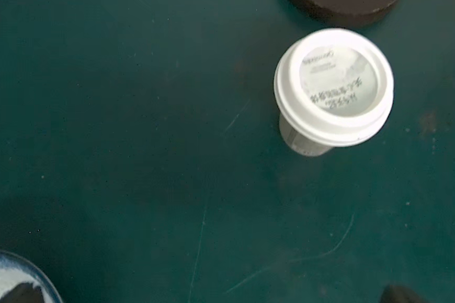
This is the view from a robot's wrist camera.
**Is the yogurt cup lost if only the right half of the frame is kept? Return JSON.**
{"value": "no"}

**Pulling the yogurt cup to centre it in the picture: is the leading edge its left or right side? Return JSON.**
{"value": "left"}

